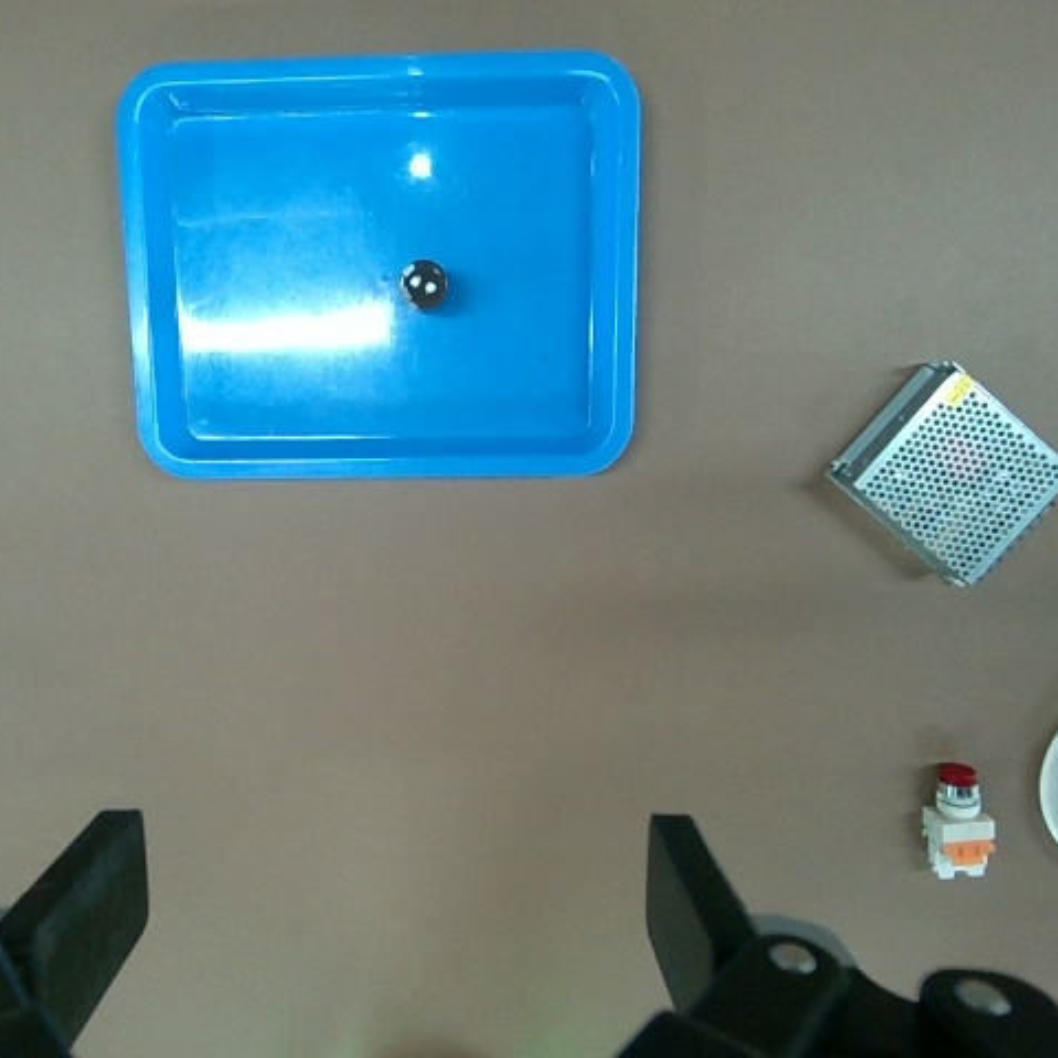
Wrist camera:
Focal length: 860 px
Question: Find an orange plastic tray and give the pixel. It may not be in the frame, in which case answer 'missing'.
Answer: missing

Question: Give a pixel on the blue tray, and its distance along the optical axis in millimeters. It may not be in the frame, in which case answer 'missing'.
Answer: (157, 265), 568 mm

